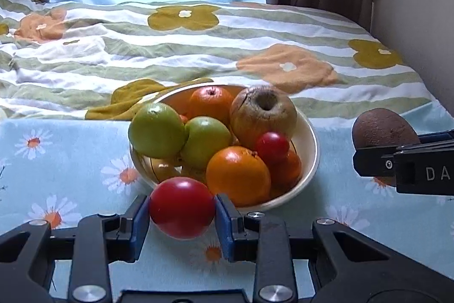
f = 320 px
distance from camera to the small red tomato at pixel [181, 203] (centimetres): 14
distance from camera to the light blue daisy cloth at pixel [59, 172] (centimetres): 34
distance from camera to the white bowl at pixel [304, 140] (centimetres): 33
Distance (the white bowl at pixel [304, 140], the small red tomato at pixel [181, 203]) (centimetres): 24
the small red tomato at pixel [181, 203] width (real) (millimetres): 30
